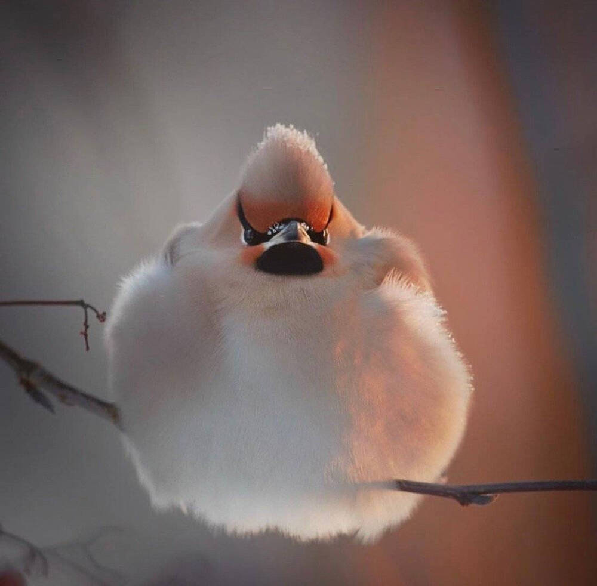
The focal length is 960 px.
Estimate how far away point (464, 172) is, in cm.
32.9
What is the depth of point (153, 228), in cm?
29.4
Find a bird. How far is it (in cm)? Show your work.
Location: (287, 362)
Edges: (248, 156), (329, 538)
Size in pixels = √((329 − 248)² + (538 − 156)²) = 390 px
Actual size ≈ 11.5 cm
Distance from the camera = focal length × actual size / size in pixels = 960 × 11.5 / 390 = 28.3 cm
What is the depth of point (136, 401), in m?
0.280
